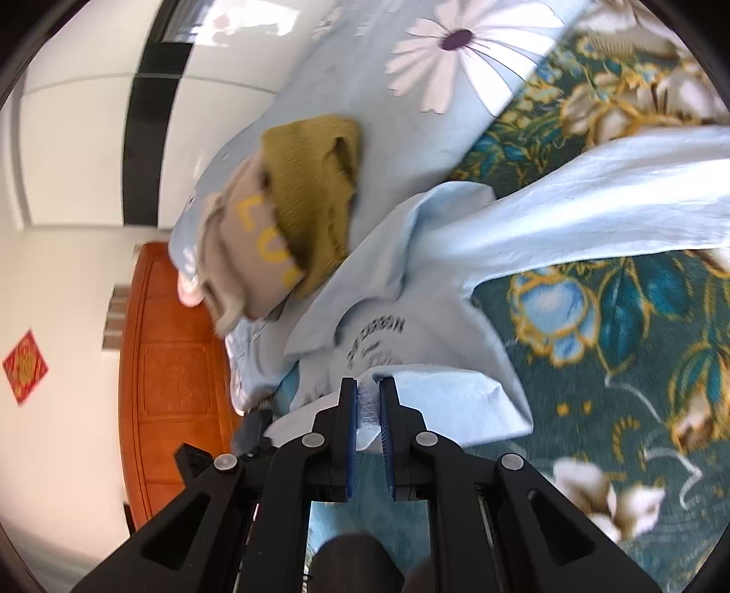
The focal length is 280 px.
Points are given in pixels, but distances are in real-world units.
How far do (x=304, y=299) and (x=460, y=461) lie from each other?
39.0cm

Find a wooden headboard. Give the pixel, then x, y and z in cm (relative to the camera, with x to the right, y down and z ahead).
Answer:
(173, 365), at (-86.7, 22.8, 104.6)

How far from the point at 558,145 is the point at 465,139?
3.58 inches

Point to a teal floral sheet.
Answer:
(616, 365)

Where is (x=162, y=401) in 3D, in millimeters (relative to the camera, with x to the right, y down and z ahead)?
(-876, 373, 940)

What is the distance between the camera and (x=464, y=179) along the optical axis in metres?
0.241

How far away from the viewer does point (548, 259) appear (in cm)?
17.5

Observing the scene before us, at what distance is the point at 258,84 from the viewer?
0.957 metres

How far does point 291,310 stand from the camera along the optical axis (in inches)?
19.50

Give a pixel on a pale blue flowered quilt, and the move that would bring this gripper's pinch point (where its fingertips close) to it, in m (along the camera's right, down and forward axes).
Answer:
[433, 91], offset (0.067, -0.256, 0.076)

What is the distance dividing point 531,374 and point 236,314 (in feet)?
1.202

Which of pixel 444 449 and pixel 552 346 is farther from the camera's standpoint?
pixel 552 346

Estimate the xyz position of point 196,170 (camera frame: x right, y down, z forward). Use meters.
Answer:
(-0.964, -0.825, 1.240)

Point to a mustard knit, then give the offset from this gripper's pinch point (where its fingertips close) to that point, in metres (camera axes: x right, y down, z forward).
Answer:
[310, 192], offset (-0.076, -0.208, 0.232)

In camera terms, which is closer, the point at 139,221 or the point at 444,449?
the point at 444,449

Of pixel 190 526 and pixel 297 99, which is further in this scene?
pixel 297 99

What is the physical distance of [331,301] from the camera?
0.380 m

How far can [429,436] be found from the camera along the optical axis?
0.260 feet

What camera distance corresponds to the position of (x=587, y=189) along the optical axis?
12.7cm

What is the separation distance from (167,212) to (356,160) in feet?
5.619

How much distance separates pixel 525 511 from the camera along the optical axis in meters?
0.047
